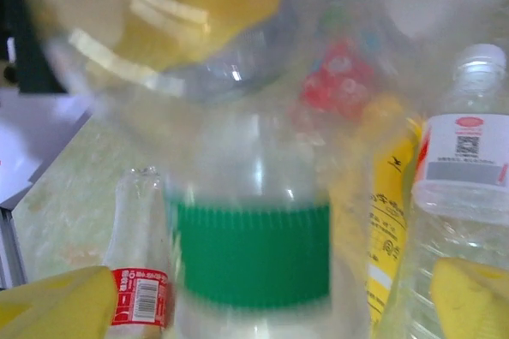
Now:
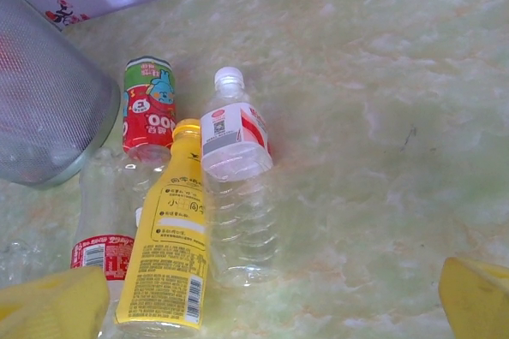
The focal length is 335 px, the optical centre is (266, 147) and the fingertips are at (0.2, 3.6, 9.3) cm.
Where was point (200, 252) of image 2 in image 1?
[377, 316]
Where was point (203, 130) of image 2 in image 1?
[434, 138]
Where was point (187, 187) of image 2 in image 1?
[385, 215]
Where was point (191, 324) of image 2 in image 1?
out of view
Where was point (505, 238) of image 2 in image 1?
out of view
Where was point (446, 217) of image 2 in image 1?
out of view
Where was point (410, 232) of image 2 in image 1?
out of view
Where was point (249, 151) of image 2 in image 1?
out of view
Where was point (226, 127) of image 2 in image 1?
[482, 151]
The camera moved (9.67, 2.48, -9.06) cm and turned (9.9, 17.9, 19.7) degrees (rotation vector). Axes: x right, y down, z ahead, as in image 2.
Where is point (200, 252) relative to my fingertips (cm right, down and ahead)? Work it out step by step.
In image 1: (377, 316)
Lens distortion: small
Without the rotation = (377, 316) rotated by (-9.9, -17.9, -19.7) degrees = (336, 345)
Shift in x = 336 - 200 = 136 px
Pixels from centre = 336 - 266 = 70 px
Depth = (focal length × move right - pixels from centre × move ahead) / shift = (335 × 9.67 - 70 × (-9.06)) / 136 = (3239.45 - (-634.2)) / 136 = 3873.65 / 136 = 28.5 cm
Right of the camera = (x - centre x) × depth / focal length = (200 - 266) × 28.5 / 335 = -5.6 cm
Down from the camera = (y - centre y) × depth / focal length = (252 - 147) × 28.5 / 335 = 8.9 cm
Offset = (right, down, depth) - fingertips = (-5.6, 8.9, 28.5) - (0.2, 3.6, 9.3) = (-5.8, 5.3, 19.2) cm
Is that point where the fingertips would close? no
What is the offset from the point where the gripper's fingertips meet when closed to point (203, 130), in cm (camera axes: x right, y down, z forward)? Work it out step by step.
In image 1: (434, 138)
Lens distortion: small
Without the rotation = (434, 138) rotated by (-9.9, -17.9, -19.7) degrees = (317, 160)
Shift in x = 317 - 203 = 114 px
Pixels from centre = 317 - 266 = 51 px
Depth = (focal length × move right - pixels from centre × move ahead) / shift = (335 × 9.67 - 51 × (-9.06)) / 114 = (3239.45 - (-462.06)) / 114 = 3701.51 / 114 = 32.5 cm
Right of the camera = (x - centre x) × depth / focal length = (203 - 266) × 32.5 / 335 = -6.1 cm
Down from the camera = (y - centre y) × depth / focal length = (130 - 147) × 32.5 / 335 = -1.6 cm
Offset = (right, down, depth) - fingertips = (-6.1, -1.6, 32.5) - (0.2, 3.6, 9.3) = (-6.3, -5.2, 23.2) cm
Is that point where the fingertips would close? no
